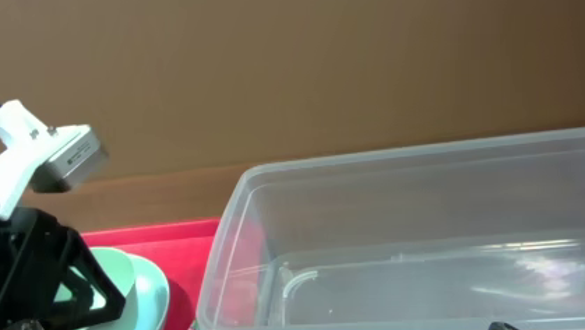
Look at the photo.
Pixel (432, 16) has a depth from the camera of 0.537 m.
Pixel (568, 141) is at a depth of 0.341 m.
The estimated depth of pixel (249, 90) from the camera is 0.586 m.
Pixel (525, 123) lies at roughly 0.591 m from the camera.
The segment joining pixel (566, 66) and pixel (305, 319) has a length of 0.447 m.
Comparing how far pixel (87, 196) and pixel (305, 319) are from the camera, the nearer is pixel (305, 319).
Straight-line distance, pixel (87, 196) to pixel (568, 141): 0.562 m.
